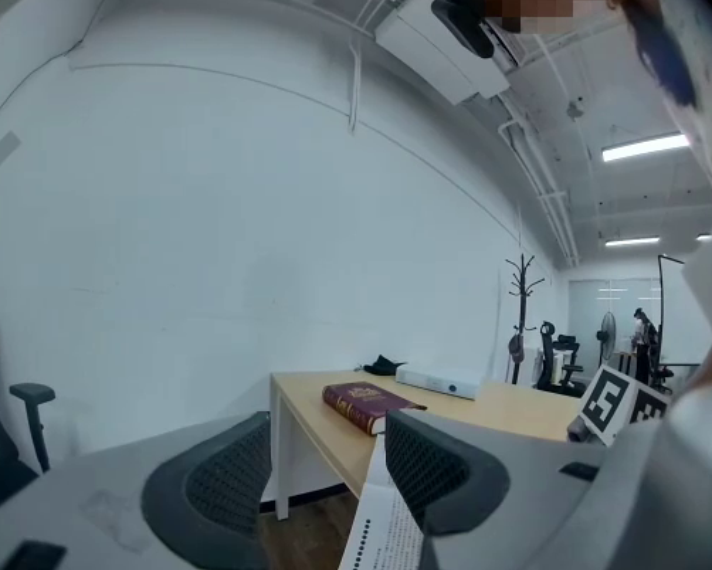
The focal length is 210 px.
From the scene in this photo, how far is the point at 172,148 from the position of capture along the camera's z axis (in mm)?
590

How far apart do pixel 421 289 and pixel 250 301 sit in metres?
0.953

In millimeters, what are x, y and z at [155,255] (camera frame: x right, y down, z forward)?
(-685, -121, 558)

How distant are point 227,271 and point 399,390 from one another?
770 millimetres

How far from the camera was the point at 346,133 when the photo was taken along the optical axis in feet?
3.474

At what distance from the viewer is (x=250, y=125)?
77.3 centimetres

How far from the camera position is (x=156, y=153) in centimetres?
55.6

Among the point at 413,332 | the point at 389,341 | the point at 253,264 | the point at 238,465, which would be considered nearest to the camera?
the point at 238,465

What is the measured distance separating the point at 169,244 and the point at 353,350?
887mm

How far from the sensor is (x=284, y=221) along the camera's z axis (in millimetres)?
841

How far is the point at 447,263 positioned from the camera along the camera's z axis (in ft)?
4.750

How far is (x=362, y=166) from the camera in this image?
1094mm

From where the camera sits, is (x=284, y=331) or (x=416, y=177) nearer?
(x=284, y=331)

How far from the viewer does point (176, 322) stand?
58.4cm

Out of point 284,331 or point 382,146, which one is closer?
point 284,331

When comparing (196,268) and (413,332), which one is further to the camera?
(413,332)

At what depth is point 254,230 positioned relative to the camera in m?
0.771

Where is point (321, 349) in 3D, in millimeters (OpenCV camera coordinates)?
(-147, 279, 890)

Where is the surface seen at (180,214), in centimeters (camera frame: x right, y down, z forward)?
(-61.9, -27.4, 61.5)

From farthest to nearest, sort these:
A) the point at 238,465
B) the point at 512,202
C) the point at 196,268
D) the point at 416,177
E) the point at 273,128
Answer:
1. the point at 512,202
2. the point at 416,177
3. the point at 273,128
4. the point at 196,268
5. the point at 238,465

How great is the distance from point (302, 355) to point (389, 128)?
4.725 feet

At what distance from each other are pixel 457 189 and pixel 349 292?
133.1cm

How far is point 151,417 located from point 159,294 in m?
0.465
